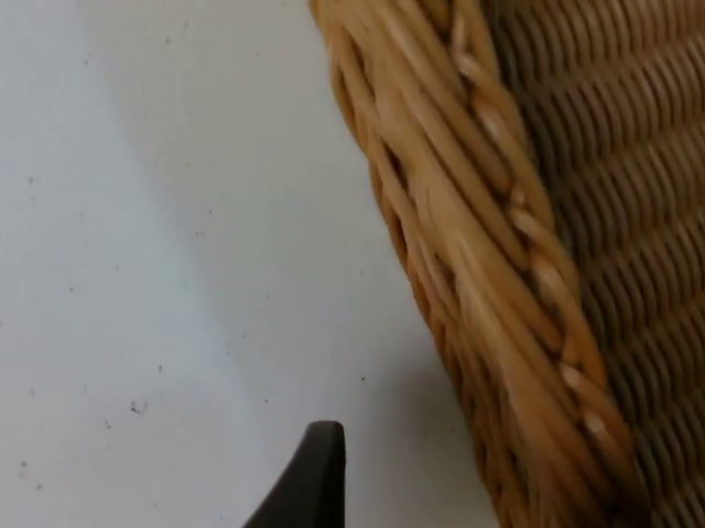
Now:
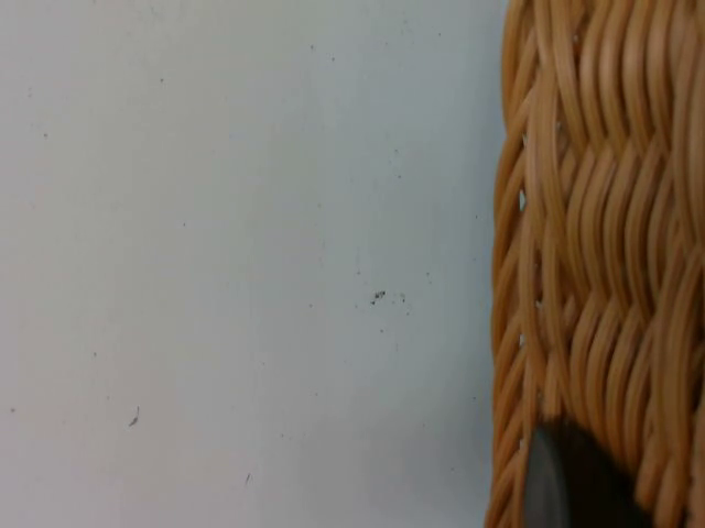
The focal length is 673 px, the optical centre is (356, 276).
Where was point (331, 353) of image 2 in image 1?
out of view
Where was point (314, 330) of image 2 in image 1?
out of view
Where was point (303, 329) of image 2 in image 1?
out of view
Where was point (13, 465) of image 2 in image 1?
out of view
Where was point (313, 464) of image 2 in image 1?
out of view
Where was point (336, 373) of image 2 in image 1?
out of view
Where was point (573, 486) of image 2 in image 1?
on the gripper
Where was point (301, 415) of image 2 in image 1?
out of view
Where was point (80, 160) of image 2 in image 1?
out of view
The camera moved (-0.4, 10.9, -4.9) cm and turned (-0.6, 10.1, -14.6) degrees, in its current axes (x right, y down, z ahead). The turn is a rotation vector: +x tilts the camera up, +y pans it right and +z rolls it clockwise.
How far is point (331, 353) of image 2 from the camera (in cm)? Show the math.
In image 1: out of view, so can't triangulate
Depth by eye: about 25.0 cm
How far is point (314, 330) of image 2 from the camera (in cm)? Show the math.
In image 1: out of view, so can't triangulate
Depth by eye: about 24.4 cm
